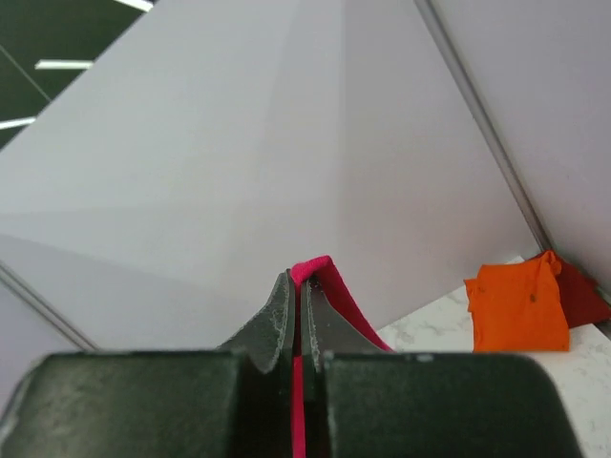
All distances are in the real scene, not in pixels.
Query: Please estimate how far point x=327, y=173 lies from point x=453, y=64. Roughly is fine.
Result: The segment joining point x=327, y=173 and point x=453, y=64 has a length of 34 centimetres.
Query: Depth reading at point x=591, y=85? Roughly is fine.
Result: The camera's distance to point x=591, y=85 comes out to 42 centimetres.
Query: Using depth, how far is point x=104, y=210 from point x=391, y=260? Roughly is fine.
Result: In the real scene, point x=104, y=210 and point x=391, y=260 are separated by 73 centimetres, point to point.
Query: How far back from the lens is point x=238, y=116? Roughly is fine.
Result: In camera coordinates, point x=238, y=116 has a depth of 81 centimetres.
